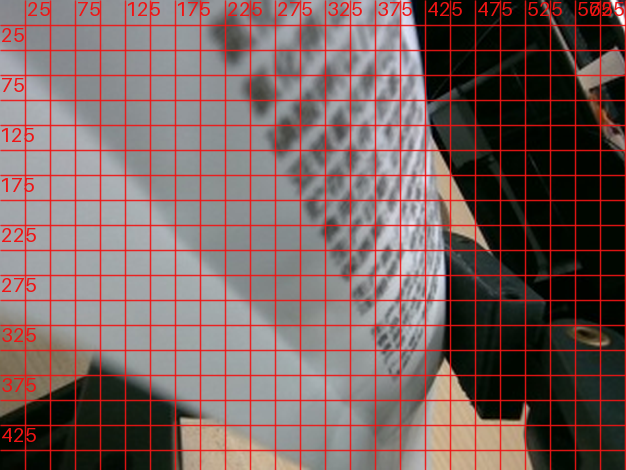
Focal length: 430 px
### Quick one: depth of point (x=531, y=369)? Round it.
7 centimetres.

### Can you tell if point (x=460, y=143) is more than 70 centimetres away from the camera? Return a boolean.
True

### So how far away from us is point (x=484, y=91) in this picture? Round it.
157 centimetres.

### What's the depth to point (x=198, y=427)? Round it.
17 centimetres.

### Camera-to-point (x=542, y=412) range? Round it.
7 centimetres.

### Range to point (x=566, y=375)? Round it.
6 centimetres.

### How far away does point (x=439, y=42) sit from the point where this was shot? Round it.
184 centimetres.

